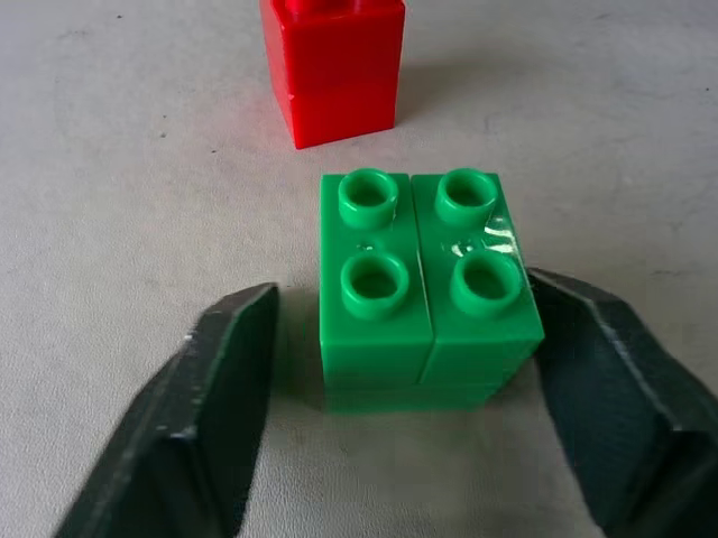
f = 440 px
is the surface at 515,326 closer than 9 cm to the camera
Format: JSON
Answer: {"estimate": true}
is the surface at 388,294 closer than 4.1 cm to the camera
Format: JSON
Answer: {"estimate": false}
is the surface at 272,179 closer than 7.7 cm to the camera
Format: JSON
Answer: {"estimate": false}
is the surface at 88,21 closer than 8.1 cm to the camera
Format: JSON
Answer: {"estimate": false}
is the surface at 521,452 closer than 3.4 cm to the camera
Format: JSON
Answer: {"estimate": false}
is the surface at 145,305 closer than 15 cm to the camera
Format: JSON
Answer: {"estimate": true}
What distance separates the surface at 601,58 from the camera in centimeters? Format: JSON
Answer: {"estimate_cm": 14.7}
